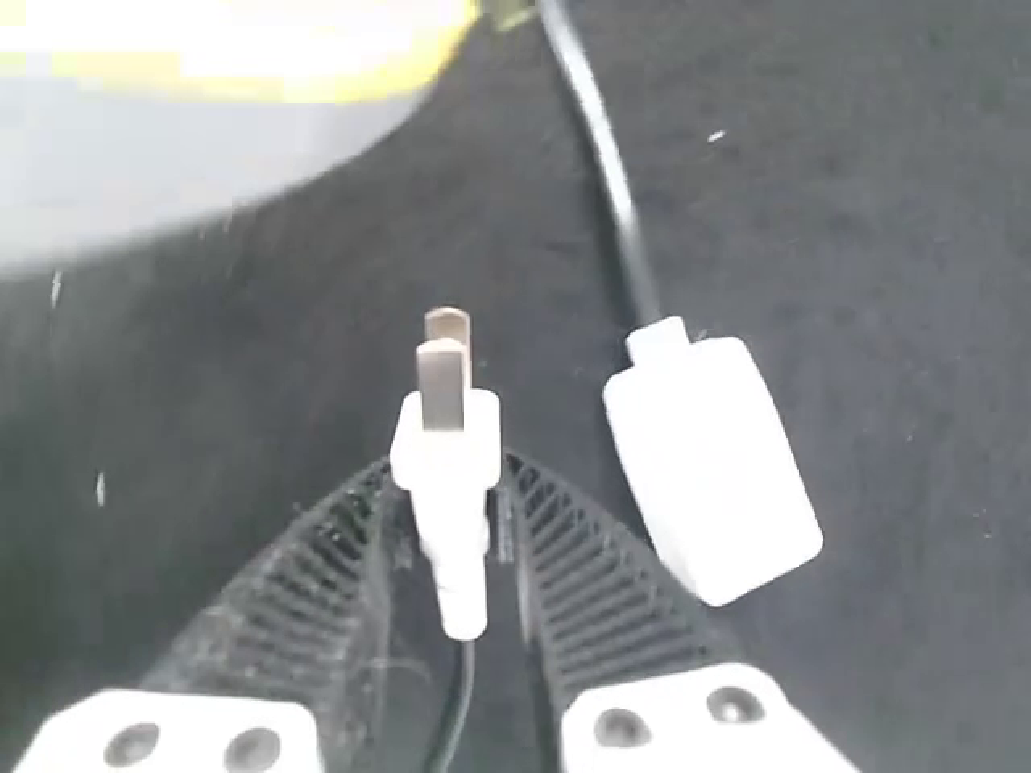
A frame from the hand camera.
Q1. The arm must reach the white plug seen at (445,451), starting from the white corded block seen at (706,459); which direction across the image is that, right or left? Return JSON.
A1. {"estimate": "left"}

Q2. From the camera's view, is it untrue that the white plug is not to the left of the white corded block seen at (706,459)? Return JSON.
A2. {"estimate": "yes"}

